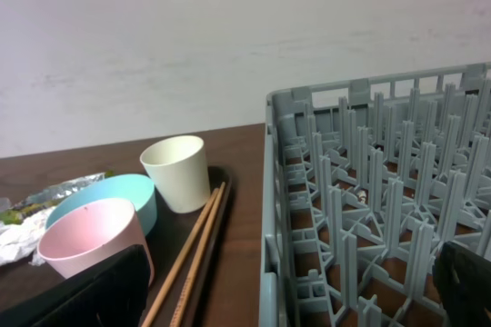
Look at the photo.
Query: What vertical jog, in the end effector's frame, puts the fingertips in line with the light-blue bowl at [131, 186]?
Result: down 119 mm
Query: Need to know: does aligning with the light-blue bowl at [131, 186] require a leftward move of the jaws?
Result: yes
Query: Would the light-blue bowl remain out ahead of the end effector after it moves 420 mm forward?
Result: no
